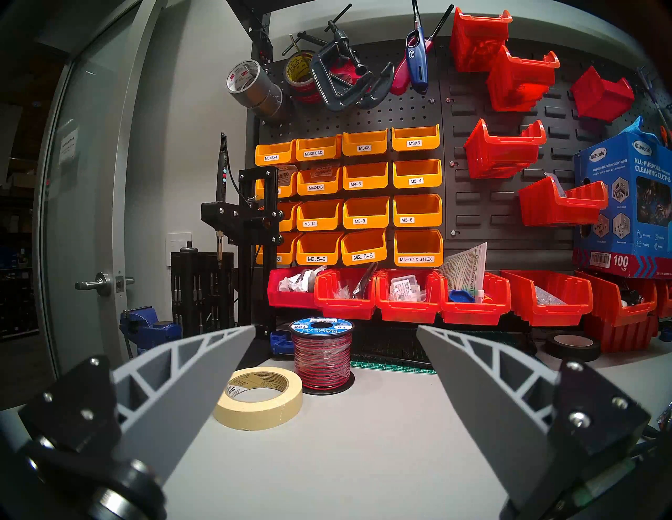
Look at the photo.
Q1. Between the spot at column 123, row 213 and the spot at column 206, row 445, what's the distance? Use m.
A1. ~0.918 m

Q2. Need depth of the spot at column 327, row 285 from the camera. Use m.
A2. It's 0.453 m away.

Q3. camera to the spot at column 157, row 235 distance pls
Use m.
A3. I'd say 0.896 m.

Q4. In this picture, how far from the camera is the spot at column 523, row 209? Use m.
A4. I'd say 0.483 m.

